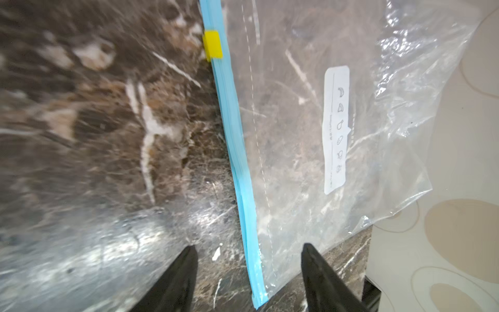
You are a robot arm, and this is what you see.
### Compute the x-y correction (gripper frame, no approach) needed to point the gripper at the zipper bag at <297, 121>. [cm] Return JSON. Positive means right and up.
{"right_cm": 4.3, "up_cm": 4.2}

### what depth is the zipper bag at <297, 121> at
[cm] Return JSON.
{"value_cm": 16.0}

